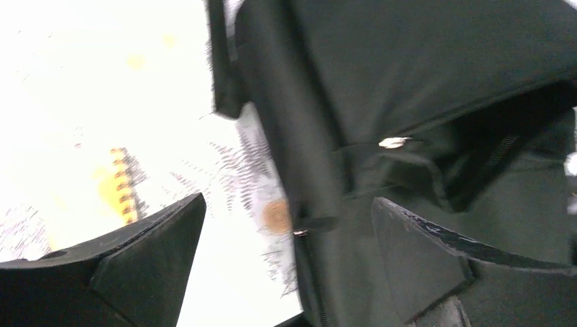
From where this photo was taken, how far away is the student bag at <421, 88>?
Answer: 20.2 cm
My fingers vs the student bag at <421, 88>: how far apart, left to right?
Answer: Right: 9.3 cm
